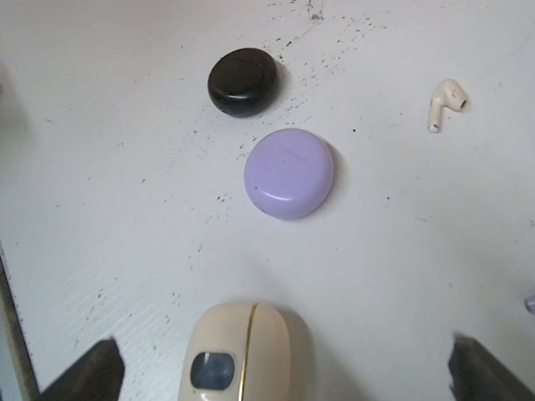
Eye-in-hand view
If we only count the gripper's forward direction, how far is the cream charging case at pixel 235,378 from the fingertips (cm)? Return JSON.
Answer:
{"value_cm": 2.8}
how much do we translate the arm in the plane normal to the approach direction to target the round black case at pixel 244,81
(Unit: cm) Return JSON. Count left and down as positive.
Answer:
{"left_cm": 2.5, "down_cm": -1.9}
is the gripper right of the cream charging case at pixel 235,378
Return JSON.
Answer:
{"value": true}
How far is the round lilac case at pixel 289,172 beyond where the jaws currently end, along the gripper axis (cm)? Return JSON.
Answer:
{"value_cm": 10.7}
Would the gripper still be short of the round black case at pixel 244,81 after advancing 8 cm in the direction it points? Return JSON.
Answer:
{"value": true}
